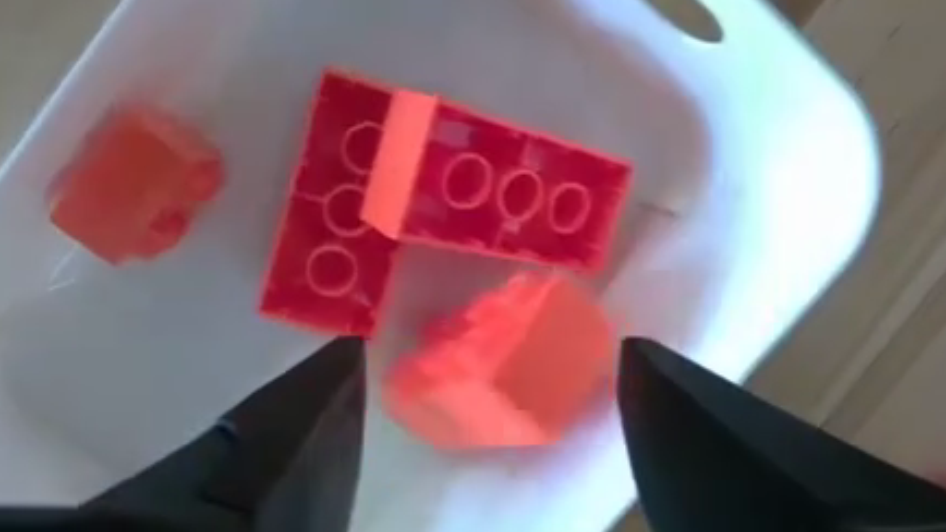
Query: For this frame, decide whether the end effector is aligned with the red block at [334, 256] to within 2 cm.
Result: no
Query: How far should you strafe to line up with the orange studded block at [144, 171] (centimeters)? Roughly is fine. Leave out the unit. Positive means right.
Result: -8
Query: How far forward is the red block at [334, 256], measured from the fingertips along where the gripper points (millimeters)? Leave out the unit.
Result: 76
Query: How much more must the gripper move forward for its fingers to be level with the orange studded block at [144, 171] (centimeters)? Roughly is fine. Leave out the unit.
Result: 7
